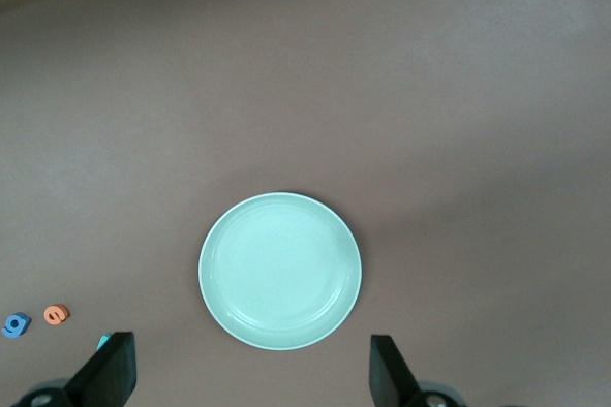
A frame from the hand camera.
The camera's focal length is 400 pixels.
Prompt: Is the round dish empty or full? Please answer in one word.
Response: Empty

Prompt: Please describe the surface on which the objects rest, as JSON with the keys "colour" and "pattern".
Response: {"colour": "greyish brown", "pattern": "plain"}

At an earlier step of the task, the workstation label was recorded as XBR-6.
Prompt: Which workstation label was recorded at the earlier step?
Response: The recorded workstation label was XBR-6.

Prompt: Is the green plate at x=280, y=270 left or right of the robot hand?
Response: Right

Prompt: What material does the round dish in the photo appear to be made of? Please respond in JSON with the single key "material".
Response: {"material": "plastic"}

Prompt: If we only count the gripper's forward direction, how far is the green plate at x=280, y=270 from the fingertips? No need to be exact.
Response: Around 34 centimetres

